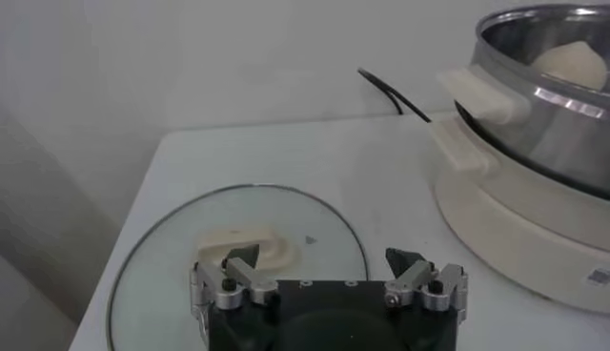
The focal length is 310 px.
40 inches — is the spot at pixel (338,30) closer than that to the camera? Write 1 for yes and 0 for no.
1
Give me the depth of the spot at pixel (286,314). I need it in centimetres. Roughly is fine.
14 centimetres
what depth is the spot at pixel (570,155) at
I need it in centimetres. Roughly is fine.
25 centimetres
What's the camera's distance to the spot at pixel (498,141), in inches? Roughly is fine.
11 inches
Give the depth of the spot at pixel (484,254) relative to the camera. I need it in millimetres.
350 millimetres
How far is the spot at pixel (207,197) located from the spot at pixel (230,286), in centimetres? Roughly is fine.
31 centimetres
